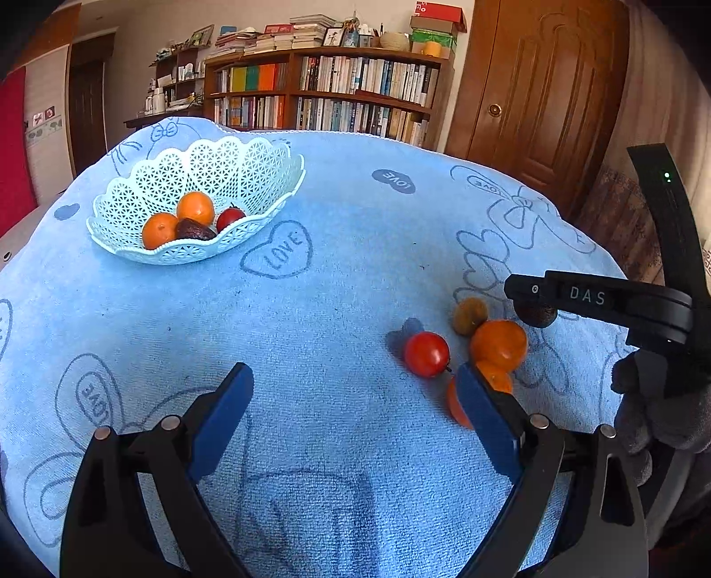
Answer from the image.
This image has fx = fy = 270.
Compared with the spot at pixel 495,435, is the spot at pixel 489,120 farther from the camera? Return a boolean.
true
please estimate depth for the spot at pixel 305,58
Somewhere near 108.6 centimeters.
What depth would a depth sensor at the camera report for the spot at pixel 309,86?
118.9 centimeters, roughly.
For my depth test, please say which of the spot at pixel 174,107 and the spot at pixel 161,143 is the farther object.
The spot at pixel 174,107 is more distant.
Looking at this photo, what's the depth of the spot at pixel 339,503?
About 9.8 centimeters.
